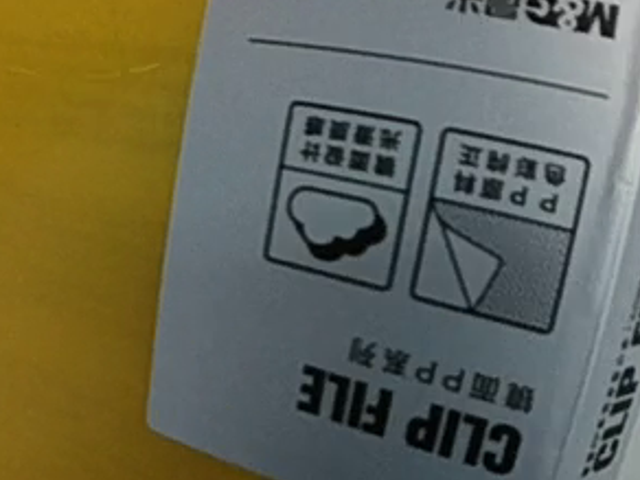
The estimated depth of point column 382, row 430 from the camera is 3.3 inches.
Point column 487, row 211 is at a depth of 3.1 inches.
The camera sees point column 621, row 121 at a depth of 2.9 inches.
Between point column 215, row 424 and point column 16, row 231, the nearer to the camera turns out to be point column 215, row 424.
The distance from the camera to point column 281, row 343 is 3.6 inches.
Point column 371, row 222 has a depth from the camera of 3.4 inches.
